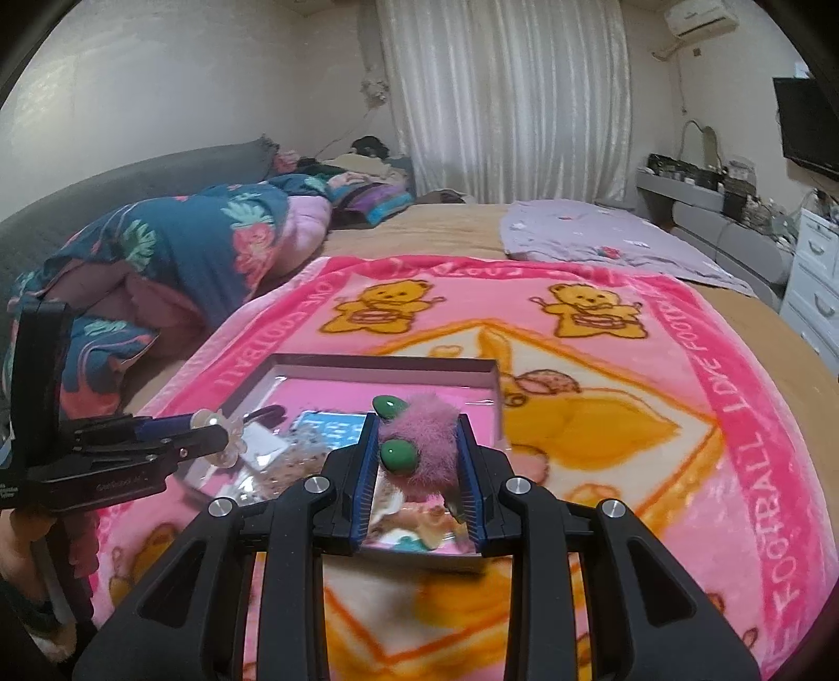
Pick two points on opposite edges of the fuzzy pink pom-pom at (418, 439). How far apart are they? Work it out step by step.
Actual size ≈ 4.0 cm
Edge pixels: (417, 497), (419, 394)
Apparent size = sqrt((419 - 417)^2 + (497 - 394)^2) = 103 px
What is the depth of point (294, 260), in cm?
81.7
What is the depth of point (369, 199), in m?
1.283
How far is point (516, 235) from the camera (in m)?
0.898
